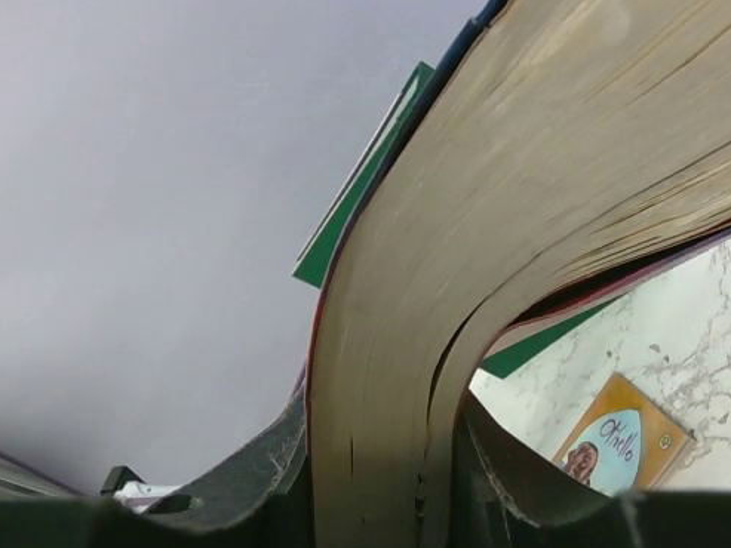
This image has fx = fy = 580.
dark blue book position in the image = <593, 144>
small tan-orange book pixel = <623, 449>
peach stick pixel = not found
